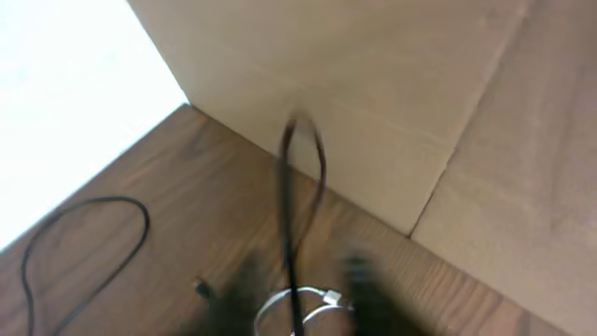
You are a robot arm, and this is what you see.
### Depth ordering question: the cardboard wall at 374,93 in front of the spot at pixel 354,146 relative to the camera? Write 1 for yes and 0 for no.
1

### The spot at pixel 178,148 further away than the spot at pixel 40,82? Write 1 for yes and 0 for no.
1

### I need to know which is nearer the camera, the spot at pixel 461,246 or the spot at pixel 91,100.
the spot at pixel 461,246

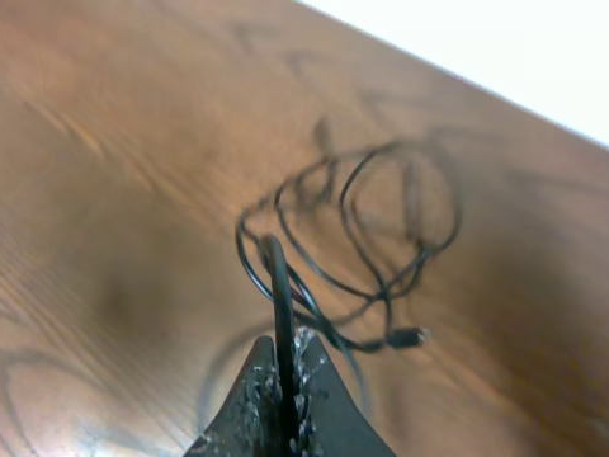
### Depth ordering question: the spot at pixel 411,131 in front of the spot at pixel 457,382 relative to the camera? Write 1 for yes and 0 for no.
0

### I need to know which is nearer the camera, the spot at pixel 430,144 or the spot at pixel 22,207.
the spot at pixel 22,207

